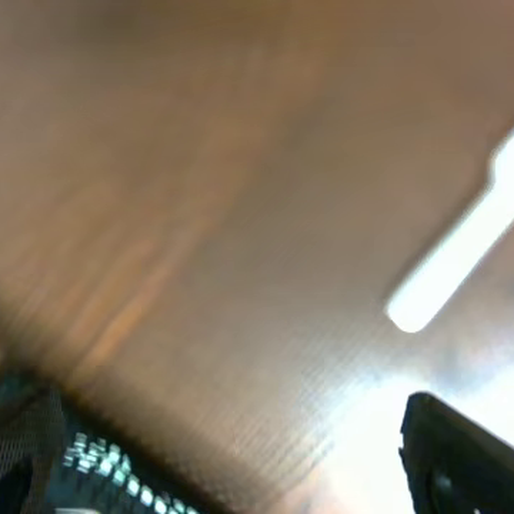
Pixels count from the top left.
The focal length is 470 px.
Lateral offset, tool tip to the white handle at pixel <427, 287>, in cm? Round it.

Approximately 13cm right.

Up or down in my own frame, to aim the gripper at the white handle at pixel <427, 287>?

Go down.

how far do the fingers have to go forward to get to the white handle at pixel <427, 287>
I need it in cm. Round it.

About 20cm, forward only.

